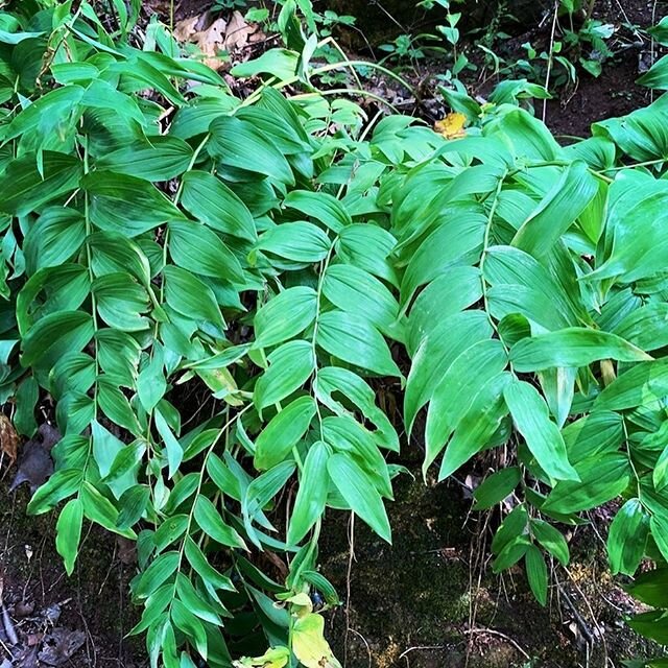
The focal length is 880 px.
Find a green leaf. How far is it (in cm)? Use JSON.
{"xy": [572, 350], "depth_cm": 66.9}
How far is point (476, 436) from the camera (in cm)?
68.0
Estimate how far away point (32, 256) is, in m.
0.844
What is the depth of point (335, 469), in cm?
74.5
